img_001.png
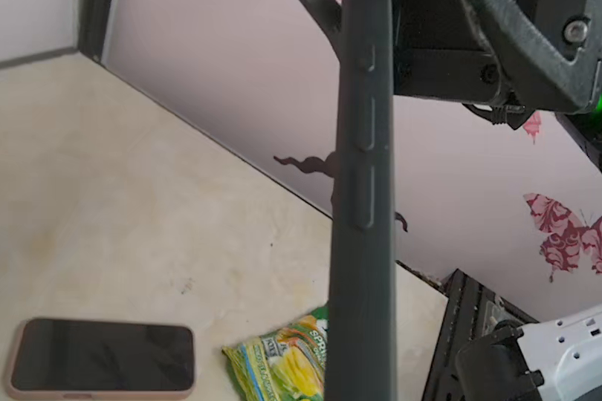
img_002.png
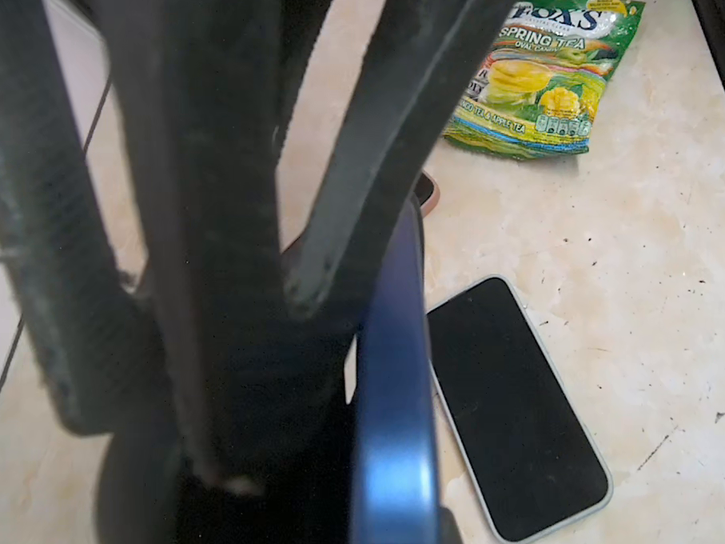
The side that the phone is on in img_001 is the left.
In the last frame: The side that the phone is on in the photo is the right.
